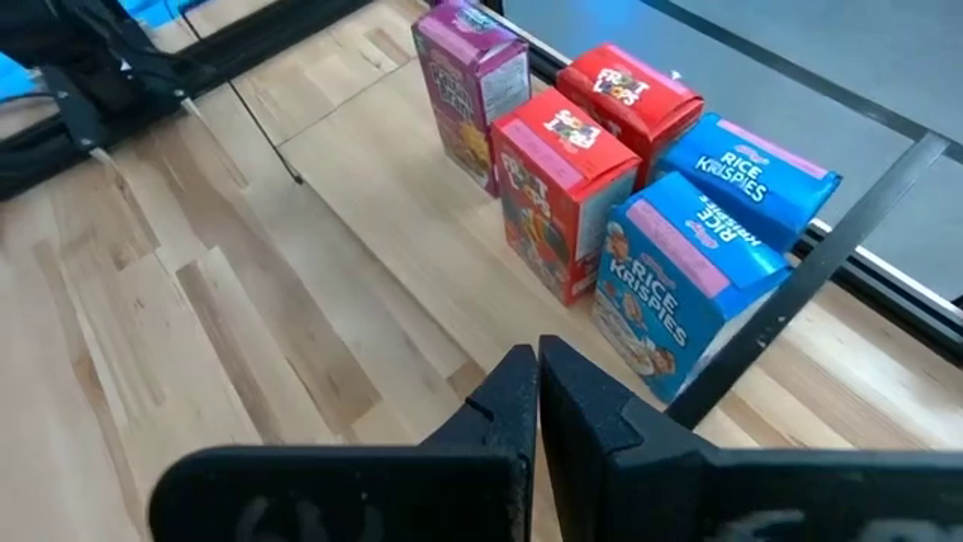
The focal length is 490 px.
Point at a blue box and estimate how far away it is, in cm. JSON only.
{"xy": [768, 185], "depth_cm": 21.9}
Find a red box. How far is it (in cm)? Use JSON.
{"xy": [566, 167], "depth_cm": 24.5}
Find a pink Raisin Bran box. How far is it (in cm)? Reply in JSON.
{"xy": [473, 54], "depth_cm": 29.5}
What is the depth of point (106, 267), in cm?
46.4
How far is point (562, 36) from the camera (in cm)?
198.9
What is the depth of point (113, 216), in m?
0.50
